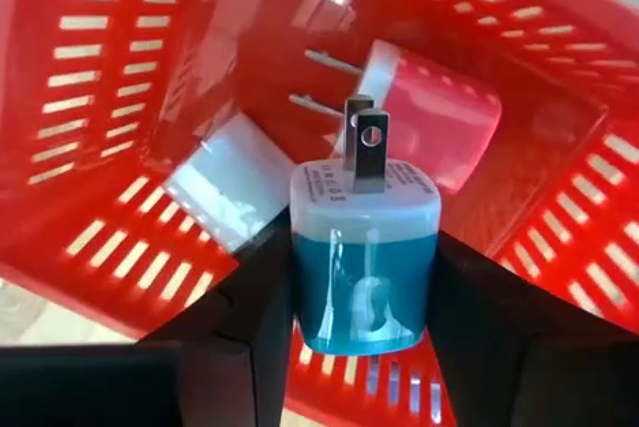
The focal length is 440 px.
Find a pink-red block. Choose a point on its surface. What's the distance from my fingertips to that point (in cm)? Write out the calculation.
Where the fingertips would meet: pixel (366, 252), depth ≈ 10.9 cm
Pink-red block: pixel (436, 113), depth ≈ 11.0 cm
Ahead = object depth − fingertip depth = 11.0 − 10.9 = 0.1 cm
Right of the fingertips ≈ 1.8 cm
Down from the fingertips ≈ -3.4 cm
Straight-line distance = √(ahead² + right² + down²) = √(0.1² + 1.8² + (-3.4)²) = 3.8 cm
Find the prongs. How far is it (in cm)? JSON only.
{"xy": [365, 148], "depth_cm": 9.3}
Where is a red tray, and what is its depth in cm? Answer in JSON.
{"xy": [94, 98], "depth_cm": 11.8}
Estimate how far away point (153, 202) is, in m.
0.15
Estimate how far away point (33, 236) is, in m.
0.12
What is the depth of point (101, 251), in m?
0.13
